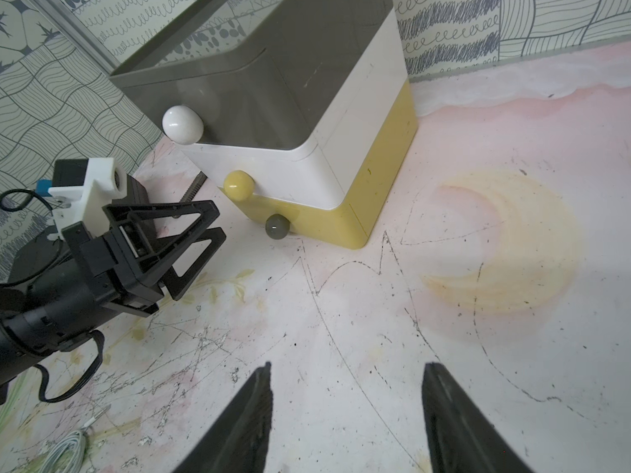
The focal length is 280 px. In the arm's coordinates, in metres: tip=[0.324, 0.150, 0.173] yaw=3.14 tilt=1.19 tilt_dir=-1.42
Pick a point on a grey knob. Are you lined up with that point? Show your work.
Grey knob: at (278, 226)
Spot straight below the gripper: (421, 431)
Error right in the picture ≈ -0.124 m
Error up in the picture ≈ 0.177 m
Picture right, in the arm's axes = (cos(yaw), sin(yaw)) = (cos(3.14), sin(3.14)) = (-1.000, 0.002)
Picture up, in the arm's axes = (-sin(yaw), cos(yaw)) = (-0.002, -1.000)
Move = error right × picture right + error up × picture up = -0.124 × (-1.000, 0.002) + 0.177 × (-0.002, -1.000) = (0.124, -0.177) m
Goal = tip + move = (0.324, 0.150) + (0.124, -0.177) = (0.448, -0.027) m
Distance to move = √(0.124² + (-0.177)²) = 0.216 m
Lined up (within 0.02 m)? 0.216 ≥ 0.02, so no
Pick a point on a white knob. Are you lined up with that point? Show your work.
White knob: at (183, 127)
Spot straight below the gripper: (421, 431)
Error right in the picture ≈ -0.128 m
Error up in the picture ≈ 0.170 m
Picture right, in the arm's axes = (cos(yaw), sin(yaw)) = (cos(3.14), sin(3.14)) = (-1.000, 0.002)
Picture up, in the arm's axes = (-sin(yaw), cos(yaw)) = (-0.002, -1.000)
Move = error right × picture right + error up × picture up = -0.128 × (-1.000, 0.002) + 0.170 × (-0.002, -1.000) = (0.128, -0.170) m
Goal = tip + move = (0.324, 0.150) + (0.128, -0.170) = (0.452, -0.020) m
Distance to move = √(0.128² + (-0.170)²) = 0.213 m
Lined up (within 0.02 m)? 0.213 ≥ 0.02, so no
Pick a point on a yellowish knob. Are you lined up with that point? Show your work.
Yellowish knob: at (239, 184)
Spot straight below the gripper: (421, 431)
Error right in the picture ≈ -0.126 m
Error up in the picture ≈ 0.175 m
Picture right, in the arm's axes = (cos(yaw), sin(yaw)) = (cos(3.14), sin(3.14)) = (-1.000, 0.002)
Picture up, in the arm's axes = (-sin(yaw), cos(yaw)) = (-0.002, -1.000)
Move = error right × picture right + error up × picture up = -0.126 × (-1.000, 0.002) + 0.175 × (-0.002, -1.000) = (0.126, -0.175) m
Goal = tip + move = (0.324, 0.150) + (0.126, -0.175) = (0.450, -0.025) m
Distance to move = √(0.126² + (-0.175)²) = 0.216 m
Lined up (within 0.02 m)? 0.216 ≥ 0.02, so no
